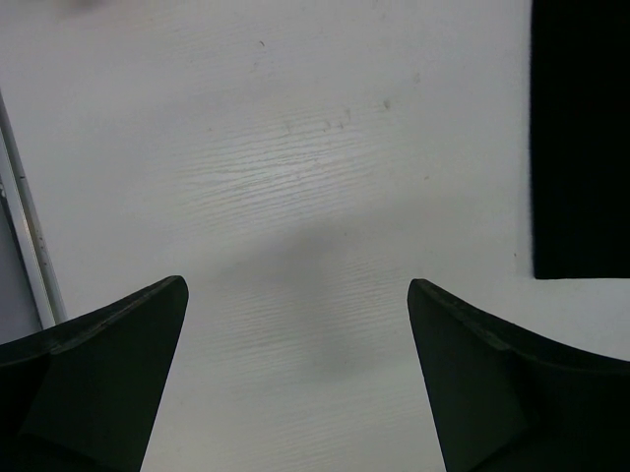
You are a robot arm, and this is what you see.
Q: How far is it from the fingertips to the black cloth at <581, 36>?
A: around 0.300 m
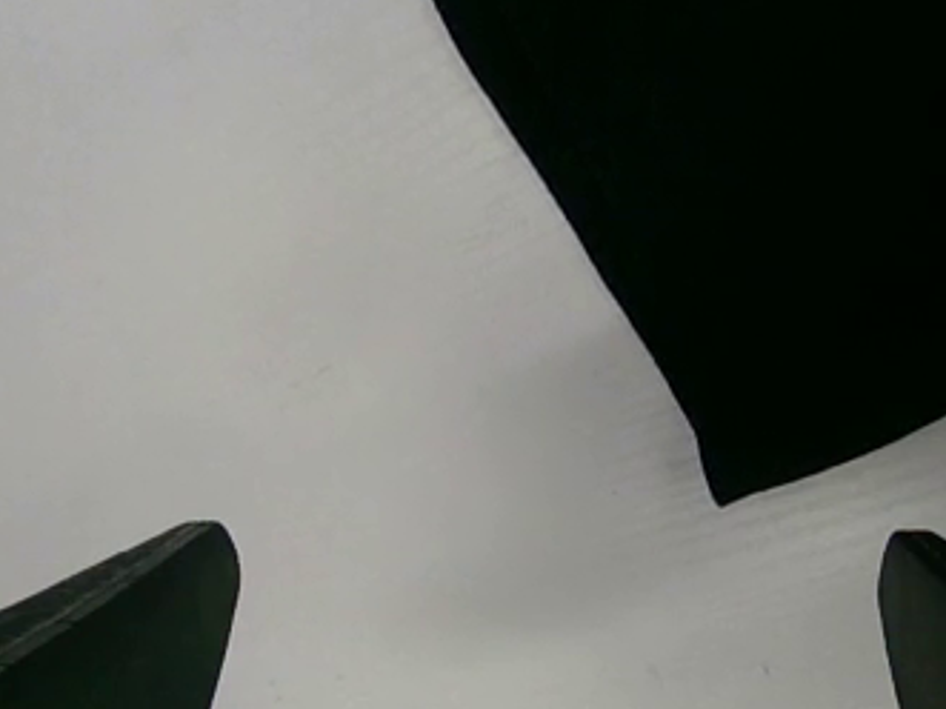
Q: How far is it from the fingertips to the black cloth at <930, 58>?
A: around 0.102 m
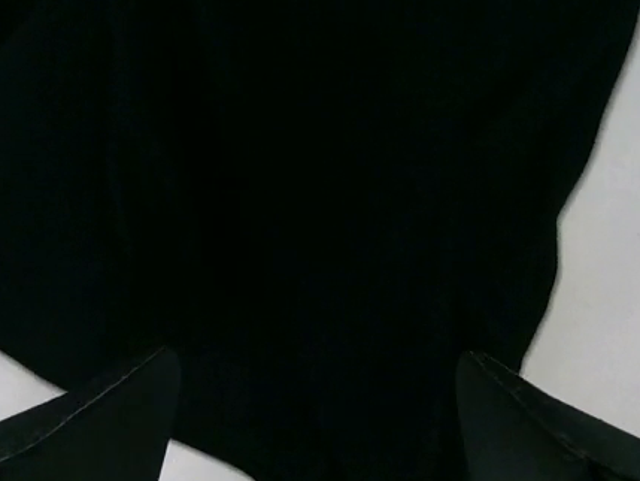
Q: How far is it from the fingertips to the cloth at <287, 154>?
A: around 0.114 m
